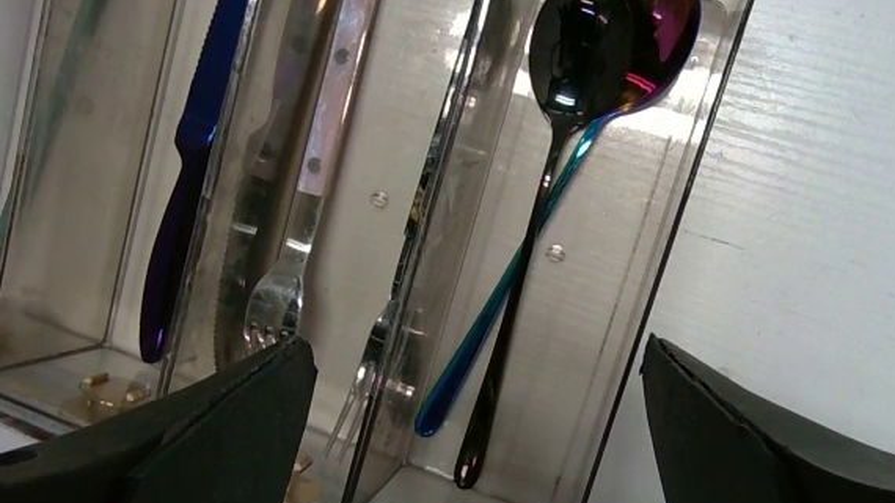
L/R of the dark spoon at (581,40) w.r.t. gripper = right
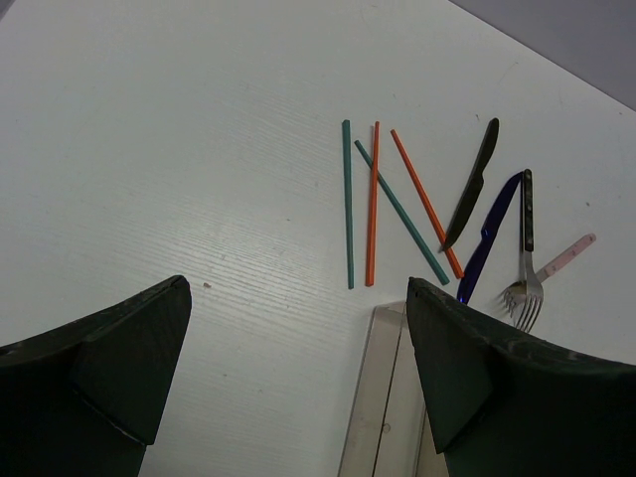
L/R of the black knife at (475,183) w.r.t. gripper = right
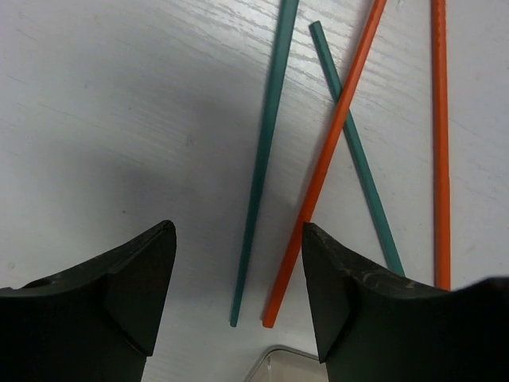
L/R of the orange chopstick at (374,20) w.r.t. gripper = right
